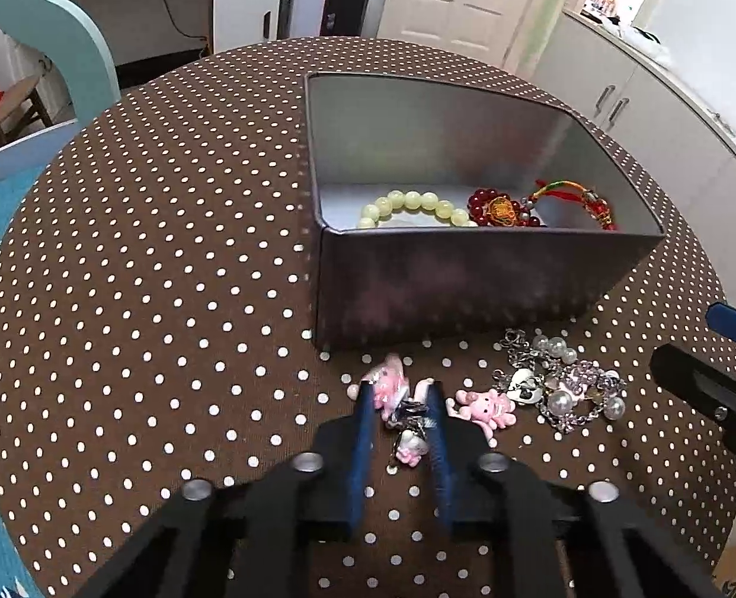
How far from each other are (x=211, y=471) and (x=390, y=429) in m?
0.07

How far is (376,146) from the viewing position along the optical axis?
169 mm

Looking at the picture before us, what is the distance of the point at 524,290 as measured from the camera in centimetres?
12.8

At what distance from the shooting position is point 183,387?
0.12 m

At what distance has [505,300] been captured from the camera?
0.13 metres

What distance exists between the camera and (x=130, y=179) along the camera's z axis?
0.17 meters

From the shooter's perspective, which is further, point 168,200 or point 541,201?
point 541,201

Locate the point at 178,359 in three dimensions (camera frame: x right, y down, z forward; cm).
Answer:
(-7.5, 2.3, 12.8)

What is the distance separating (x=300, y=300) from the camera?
0.15 m

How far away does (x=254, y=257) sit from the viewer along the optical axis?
0.517ft

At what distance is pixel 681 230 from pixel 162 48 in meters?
2.32

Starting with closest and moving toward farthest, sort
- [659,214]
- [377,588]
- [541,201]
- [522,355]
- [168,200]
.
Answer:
[377,588]
[522,355]
[168,200]
[541,201]
[659,214]

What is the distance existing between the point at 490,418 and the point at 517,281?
0.172ft

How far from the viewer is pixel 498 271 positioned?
0.11 metres

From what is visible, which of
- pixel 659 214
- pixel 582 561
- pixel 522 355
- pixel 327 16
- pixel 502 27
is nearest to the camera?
pixel 582 561

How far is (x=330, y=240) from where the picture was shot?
86 millimetres

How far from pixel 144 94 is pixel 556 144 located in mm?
311

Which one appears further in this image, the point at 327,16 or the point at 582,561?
the point at 327,16

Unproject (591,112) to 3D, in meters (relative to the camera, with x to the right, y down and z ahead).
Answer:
(0.666, -0.577, 0.851)

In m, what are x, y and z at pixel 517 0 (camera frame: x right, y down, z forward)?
(0.809, -1.733, 1.434)

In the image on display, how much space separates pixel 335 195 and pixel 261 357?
3.67 inches

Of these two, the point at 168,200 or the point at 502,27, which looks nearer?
the point at 168,200

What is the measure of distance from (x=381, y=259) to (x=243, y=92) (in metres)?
0.23
